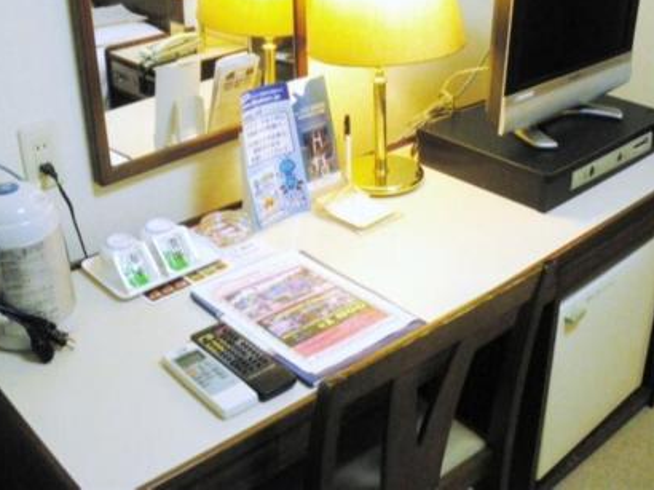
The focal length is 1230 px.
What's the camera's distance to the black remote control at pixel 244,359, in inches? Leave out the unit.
69.2
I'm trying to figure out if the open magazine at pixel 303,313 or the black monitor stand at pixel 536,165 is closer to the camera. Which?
open magazine
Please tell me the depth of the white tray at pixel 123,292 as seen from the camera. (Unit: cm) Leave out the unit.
190.2
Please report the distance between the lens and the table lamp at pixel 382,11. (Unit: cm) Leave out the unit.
206.0
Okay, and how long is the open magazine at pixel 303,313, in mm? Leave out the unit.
345
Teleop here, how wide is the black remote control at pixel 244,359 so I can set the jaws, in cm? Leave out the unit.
4.9
